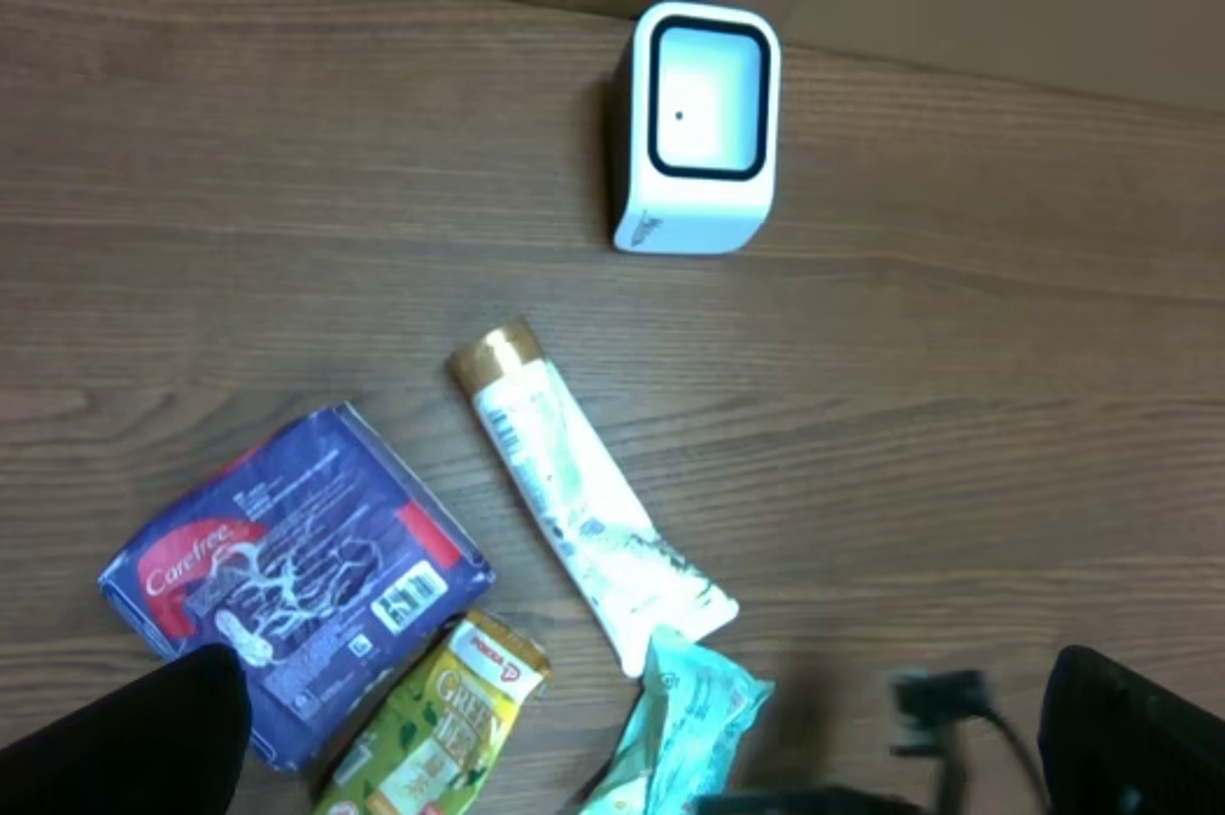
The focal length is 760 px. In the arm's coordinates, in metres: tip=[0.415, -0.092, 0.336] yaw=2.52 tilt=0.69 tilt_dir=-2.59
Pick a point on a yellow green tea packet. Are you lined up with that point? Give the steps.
Yellow green tea packet: pixel (413, 769)
Going straight down, the gripper lands at: (444, 585)
Error right in the picture ≈ -0.009 m
Error up in the picture ≈ -0.087 m
Picture right, in the arm's axes = (cos(yaw), sin(yaw)) = (cos(2.52), sin(2.52)) = (-0.813, 0.582)
Picture up, in the arm's axes = (-sin(yaw), cos(yaw)) = (-0.582, -0.813)
Move = error right × picture right + error up × picture up = -0.009 × (-0.813, 0.582) + (-0.087) × (-0.582, -0.813) = (0.058, 0.065) m
Goal = tip + move = (0.415, -0.092) + (0.058, 0.065) = (0.473, -0.027) m
Length of the move = √(0.058² + 0.065²) = 0.087 m
Lined up (within 0.02 m)? 0.087 ≥ 0.02, so no
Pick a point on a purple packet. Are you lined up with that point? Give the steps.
Purple packet: pixel (310, 562)
Going straight down, the gripper lands at: (444, 585)
Error right in the picture ≈ -0.061 m
Error up in the picture ≈ 0.011 m
Picture right, in the arm's axes = (cos(yaw), sin(yaw)) = (cos(2.52), sin(2.52)) = (-0.813, 0.582)
Picture up, in the arm's axes = (-sin(yaw), cos(yaw)) = (-0.582, -0.813)
Move = error right × picture right + error up × picture up = -0.061 × (-0.813, 0.582) + 0.011 × (-0.582, -0.813) = (0.043, -0.044) m
Goal = tip + move = (0.415, -0.092) + (0.043, -0.044) = (0.458, -0.136) m
Length of the move = √(0.043² + (-0.044)²) = 0.062 m
Lined up (within 0.02 m)? 0.062 ≥ 0.02, so no
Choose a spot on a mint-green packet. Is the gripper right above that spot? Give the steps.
Mint-green packet: pixel (704, 697)
Going straight down, the gripper lands at: (444, 585)
Error right in the picture ≈ 0.145 m
Error up in the picture ≈ -0.062 m
Picture right, in the arm's axes = (cos(yaw), sin(yaw)) = (cos(2.52), sin(2.52)) = (-0.813, 0.582)
Picture up, in the arm's axes = (-sin(yaw), cos(yaw)) = (-0.582, -0.813)
Move = error right × picture right + error up × picture up = 0.145 × (-0.813, 0.582) + (-0.062) × (-0.582, -0.813) = (-0.082, 0.135) m
Goal = tip + move = (0.415, -0.092) + (-0.082, 0.135) = (0.333, 0.043) m
Length of the move = √((-0.082)² + 0.135²) = 0.158 m
Lined up (within 0.02 m)? 0.158 ≥ 0.02, so no
